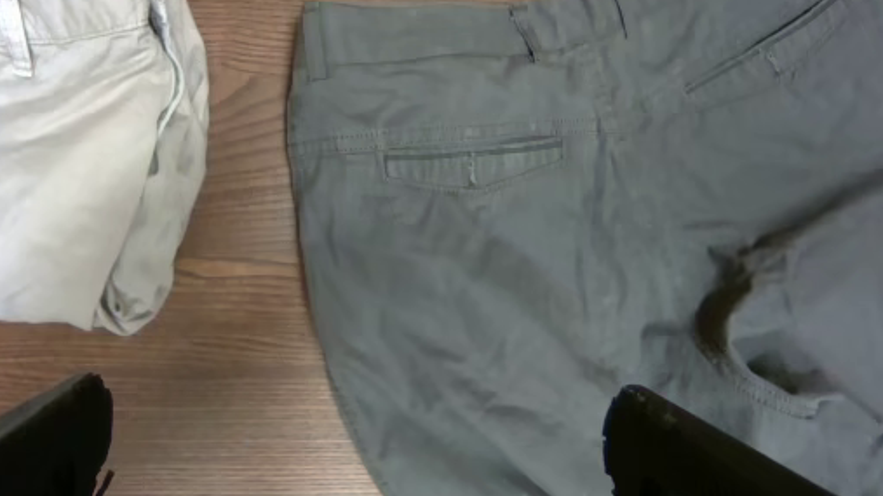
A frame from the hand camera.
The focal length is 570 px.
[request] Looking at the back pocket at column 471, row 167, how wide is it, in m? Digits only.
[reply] 0.033
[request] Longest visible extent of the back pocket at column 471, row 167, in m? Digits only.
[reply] 0.128
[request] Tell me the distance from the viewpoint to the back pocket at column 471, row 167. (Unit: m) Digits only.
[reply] 0.394
